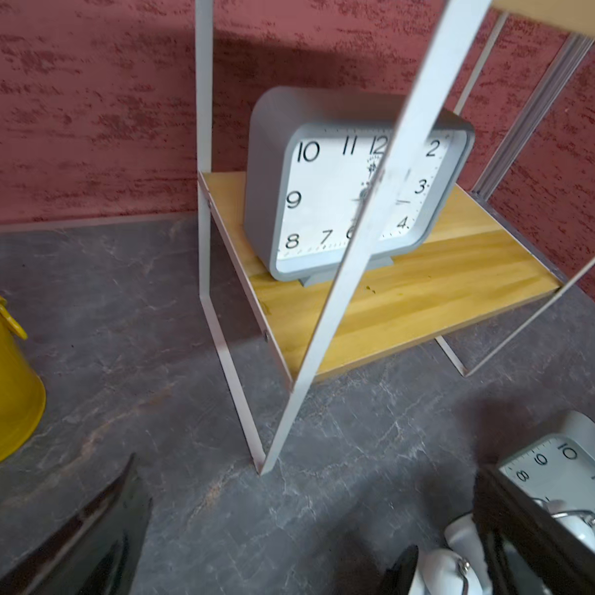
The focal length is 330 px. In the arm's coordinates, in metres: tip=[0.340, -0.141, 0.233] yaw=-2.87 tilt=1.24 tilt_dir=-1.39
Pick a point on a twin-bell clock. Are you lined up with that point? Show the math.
Twin-bell clock: pixel (447, 568)
Spot straight below the gripper: (238, 580)
Offset right in the picture ≈ 0.118 m
Offset up in the picture ≈ -0.003 m
Picture right, in the arm's axes = (cos(yaw), sin(yaw)) = (cos(-2.87), sin(-2.87)) = (-0.963, -0.268)
Picture up, in the arm's axes = (-sin(yaw), cos(yaw)) = (0.268, -0.963)
Move = offset right × picture right + offset up × picture up = 0.118 × (-0.963, -0.268) + (-0.003) × (0.268, -0.963) = (-0.114, -0.029) m
Target = tip + move = (0.340, -0.141) + (-0.114, -0.029) = (0.226, -0.170) m
Distance to move = √((-0.114)² + (-0.029)²) = 0.118 m
Lined up (within 0.02 m)? 0.118 ≥ 0.02, so no
